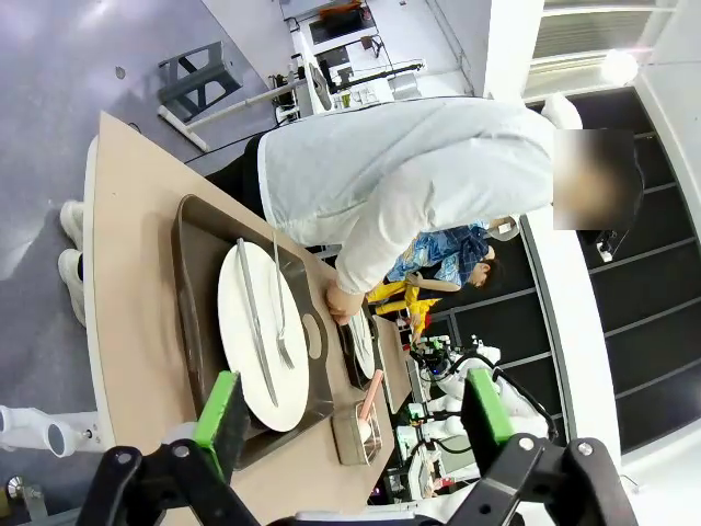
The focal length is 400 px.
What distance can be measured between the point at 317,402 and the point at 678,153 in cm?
545.4

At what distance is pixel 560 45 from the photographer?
12.226 ft

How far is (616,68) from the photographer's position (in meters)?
3.806

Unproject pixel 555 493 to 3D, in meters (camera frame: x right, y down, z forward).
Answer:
(0.056, 0.060, 0.085)

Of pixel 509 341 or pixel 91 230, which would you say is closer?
pixel 91 230

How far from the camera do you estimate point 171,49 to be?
2067 mm

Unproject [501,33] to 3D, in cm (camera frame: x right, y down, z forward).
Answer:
(140.5, -218.1, 306.1)

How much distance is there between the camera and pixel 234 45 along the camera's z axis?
3.127 m

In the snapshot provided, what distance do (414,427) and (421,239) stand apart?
1.134 meters

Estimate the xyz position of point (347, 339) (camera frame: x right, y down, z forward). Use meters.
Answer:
(-0.004, 0.176, 0.989)

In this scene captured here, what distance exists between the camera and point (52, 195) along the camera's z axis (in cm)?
108.1

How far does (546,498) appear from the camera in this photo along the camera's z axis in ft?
0.288

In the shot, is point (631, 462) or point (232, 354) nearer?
point (232, 354)

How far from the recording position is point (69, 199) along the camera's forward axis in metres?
1.166

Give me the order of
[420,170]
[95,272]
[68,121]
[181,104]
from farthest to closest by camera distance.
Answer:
[181,104], [68,121], [420,170], [95,272]

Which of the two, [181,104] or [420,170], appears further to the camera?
[181,104]

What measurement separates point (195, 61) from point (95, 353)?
2436mm

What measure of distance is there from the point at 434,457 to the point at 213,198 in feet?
9.950

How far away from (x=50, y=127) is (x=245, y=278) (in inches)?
49.16

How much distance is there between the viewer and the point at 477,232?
6.750ft

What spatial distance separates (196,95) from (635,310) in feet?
15.765

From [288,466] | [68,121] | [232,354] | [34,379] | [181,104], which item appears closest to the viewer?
[232,354]

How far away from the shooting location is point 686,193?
3702mm
